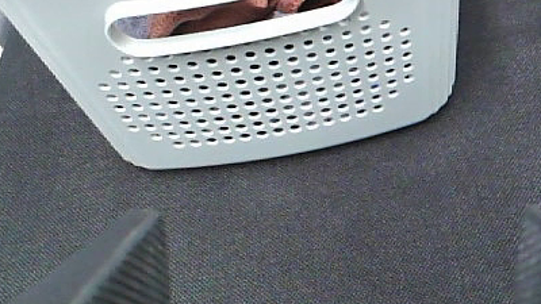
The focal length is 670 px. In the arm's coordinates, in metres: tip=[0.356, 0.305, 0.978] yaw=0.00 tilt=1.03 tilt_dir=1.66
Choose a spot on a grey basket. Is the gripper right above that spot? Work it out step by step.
Grey basket: at (288, 84)
Spot straight below the gripper: below the picture
Offset right in the picture ≈ -0.050 m
Offset up in the picture ≈ 0.179 m
Picture right, in the arm's axes = (cos(yaw), sin(yaw)) = (cos(0.00), sin(0.00)) = (1.000, 0.000)
Picture up, in the arm's axes = (-sin(yaw), cos(yaw)) = (0.000, 1.000)
Move = offset right × picture right + offset up × picture up = -0.050 × (1.000, 0.000) + 0.179 × (0.000, 1.000) = (-0.050, 0.179) m
New position = tip + move = (0.356, 0.305) + (-0.050, 0.179) = (0.306, 0.484) m
Distance to move = √((-0.050)² + 0.179²) = 0.186 m
Lined up (within 0.02 m)? 0.186 ≥ 0.02, so no
